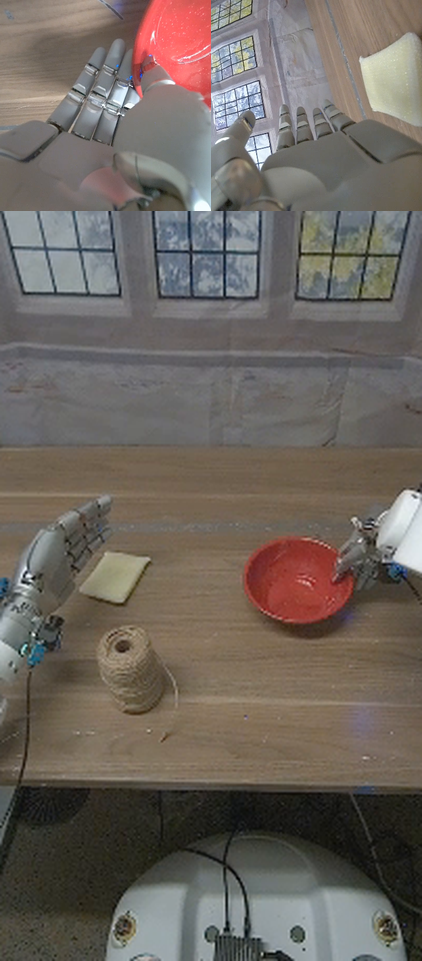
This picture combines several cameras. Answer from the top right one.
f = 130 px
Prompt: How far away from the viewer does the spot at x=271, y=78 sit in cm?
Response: 57.3

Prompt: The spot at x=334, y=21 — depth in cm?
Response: 33.2

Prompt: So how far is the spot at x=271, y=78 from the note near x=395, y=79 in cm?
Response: 51.8

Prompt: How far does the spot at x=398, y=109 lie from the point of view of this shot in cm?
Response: 15.7

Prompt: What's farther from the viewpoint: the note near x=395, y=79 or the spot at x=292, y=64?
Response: spot at x=292, y=64

